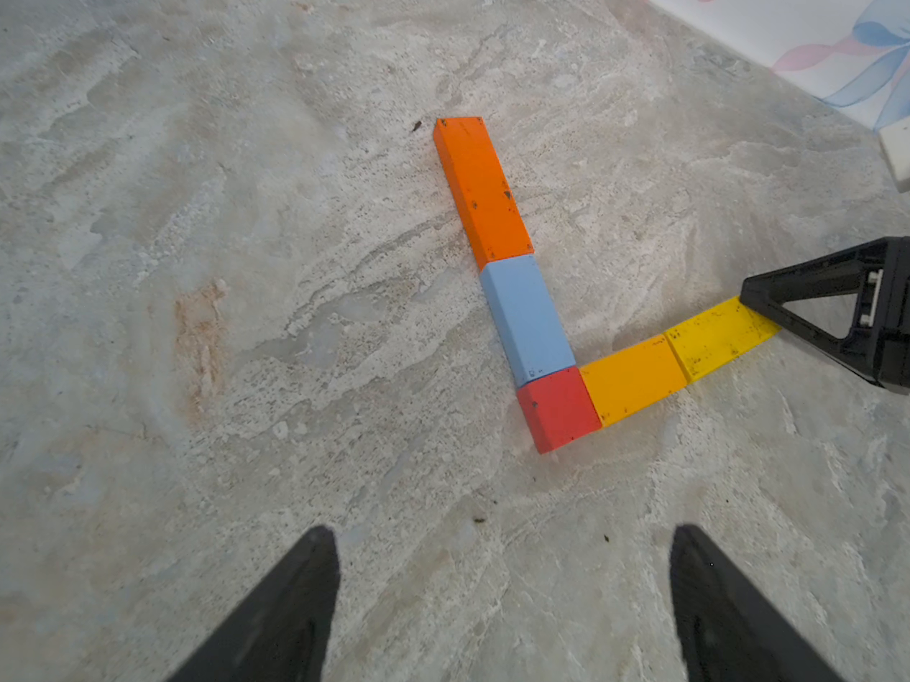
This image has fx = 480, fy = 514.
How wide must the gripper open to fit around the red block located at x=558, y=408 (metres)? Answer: 0.033 m
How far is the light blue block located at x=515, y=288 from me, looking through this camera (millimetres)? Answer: 247 mm
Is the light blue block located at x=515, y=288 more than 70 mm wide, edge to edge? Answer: no
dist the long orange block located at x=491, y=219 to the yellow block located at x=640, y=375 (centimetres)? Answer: 11.0 cm
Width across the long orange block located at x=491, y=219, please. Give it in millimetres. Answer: 32 mm
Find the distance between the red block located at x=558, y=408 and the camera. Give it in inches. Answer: 9.0 in
